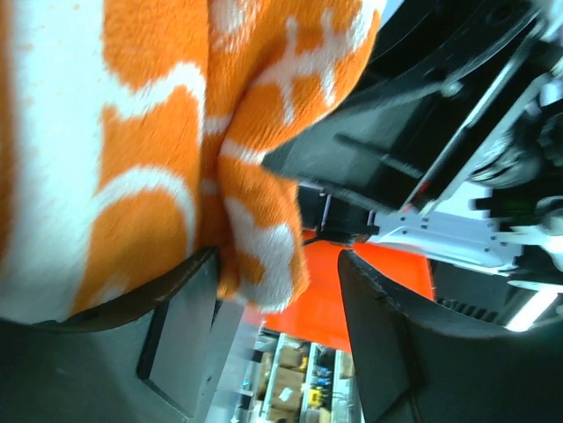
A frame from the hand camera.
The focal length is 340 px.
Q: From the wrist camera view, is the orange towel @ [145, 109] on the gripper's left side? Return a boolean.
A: true
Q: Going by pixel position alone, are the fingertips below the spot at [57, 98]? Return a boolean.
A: true
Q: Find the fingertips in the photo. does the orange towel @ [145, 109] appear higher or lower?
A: higher
